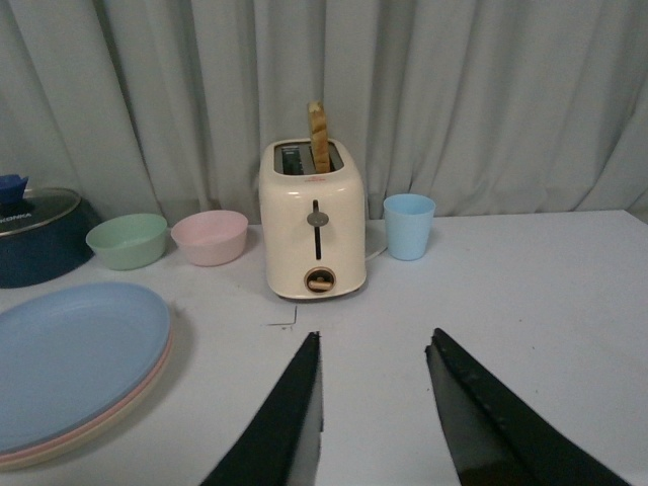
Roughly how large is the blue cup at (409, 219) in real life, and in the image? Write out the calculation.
True span: about 10.7 cm
Edge pixels: (409, 193), (409, 260)
Span in the image = 260 - 193 = 67 px
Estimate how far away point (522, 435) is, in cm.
6.6
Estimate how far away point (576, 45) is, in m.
0.571
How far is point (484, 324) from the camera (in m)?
0.490
